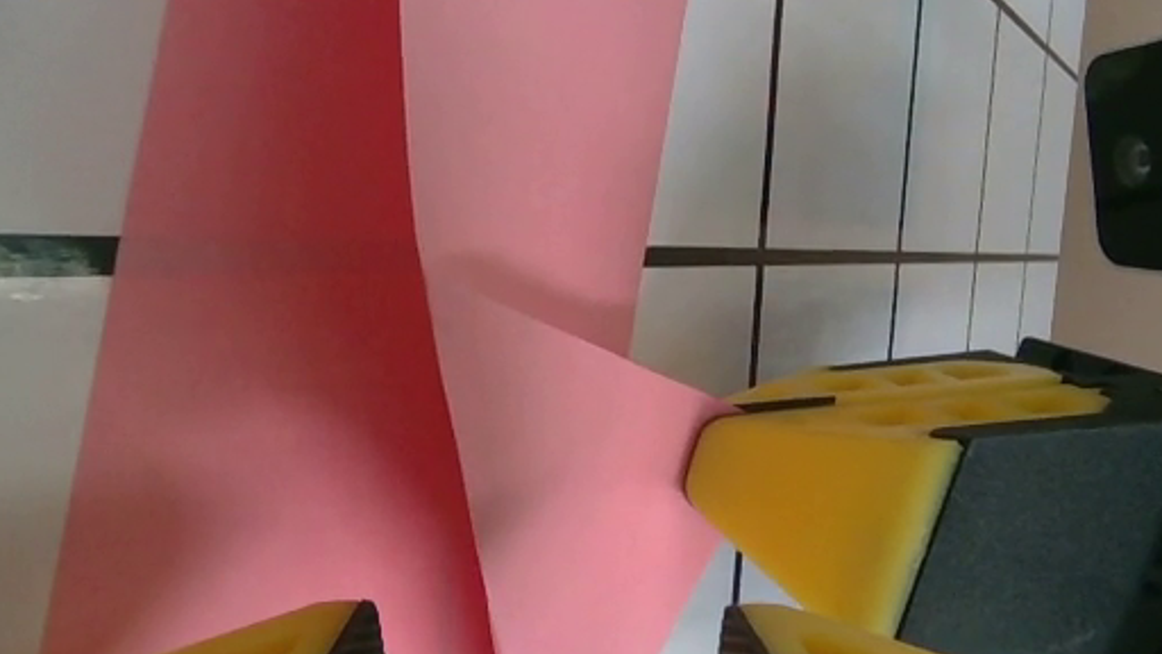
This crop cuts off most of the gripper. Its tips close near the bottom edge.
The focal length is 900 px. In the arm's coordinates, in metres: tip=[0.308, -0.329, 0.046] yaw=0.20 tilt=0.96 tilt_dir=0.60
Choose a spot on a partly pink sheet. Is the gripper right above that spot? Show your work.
Partly pink sheet: pixel (368, 391)
Going straight down, the gripper lands at: (327, 559)
Gap right in the image ~ 0.007 m
Gap up in the image ~ 0.021 m
Image right, in the arm's axes = (cos(yaw), sin(yaw)) = (cos(0.20), sin(0.20)) = (0.980, 0.199)
Image up, in the arm's axes = (-sin(yaw), cos(yaw)) = (-0.199, 0.980)
Move = gap right * image right + gap up * image up = 0.007 * (0.980, 0.199) + 0.021 * (-0.199, 0.980) = (0.003, 0.022) m
Goal = tip + move = (0.308, -0.329) + (0.003, 0.022) = (0.311, -0.307) m
Length of the move = sqrt(0.003**2 + 0.022**2) = 0.022 m
Lined up (within 0.02 m)? 0.022 >= 0.02, so no
